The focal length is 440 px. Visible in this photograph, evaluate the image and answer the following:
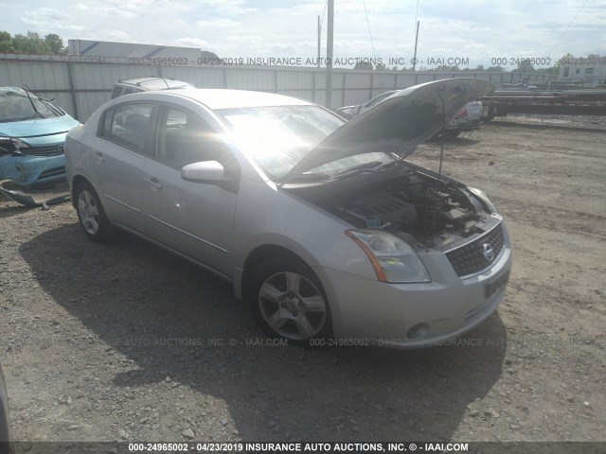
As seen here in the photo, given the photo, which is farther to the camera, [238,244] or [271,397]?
[238,244]

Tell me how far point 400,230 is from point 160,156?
85.6 inches

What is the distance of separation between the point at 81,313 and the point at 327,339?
2.05 meters

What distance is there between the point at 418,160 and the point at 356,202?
8.26 metres

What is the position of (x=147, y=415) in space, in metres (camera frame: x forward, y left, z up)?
(2.49, 0.88, -1.07)

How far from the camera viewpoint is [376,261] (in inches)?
102

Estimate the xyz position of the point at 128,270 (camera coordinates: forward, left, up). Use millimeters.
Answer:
(4301, 1710, -422)

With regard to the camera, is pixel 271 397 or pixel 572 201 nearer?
pixel 271 397

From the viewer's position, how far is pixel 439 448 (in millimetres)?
2312

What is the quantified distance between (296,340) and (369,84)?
24.3 meters

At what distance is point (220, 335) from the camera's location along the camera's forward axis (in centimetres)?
327

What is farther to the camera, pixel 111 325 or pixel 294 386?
pixel 111 325

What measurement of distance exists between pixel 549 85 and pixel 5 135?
36607 millimetres

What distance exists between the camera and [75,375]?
282cm

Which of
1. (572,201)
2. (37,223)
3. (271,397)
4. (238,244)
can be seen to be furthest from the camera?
(572,201)

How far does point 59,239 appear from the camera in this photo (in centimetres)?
507

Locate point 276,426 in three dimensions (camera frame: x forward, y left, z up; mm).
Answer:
(2430, 149, -1102)

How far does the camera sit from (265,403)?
2596mm

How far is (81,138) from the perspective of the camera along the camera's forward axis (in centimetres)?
476

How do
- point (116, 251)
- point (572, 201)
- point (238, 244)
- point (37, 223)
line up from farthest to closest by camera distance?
point (572, 201), point (37, 223), point (116, 251), point (238, 244)

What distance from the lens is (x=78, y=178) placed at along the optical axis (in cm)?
489

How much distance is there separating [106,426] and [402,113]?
8.69 ft

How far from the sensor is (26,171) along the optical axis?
6285mm
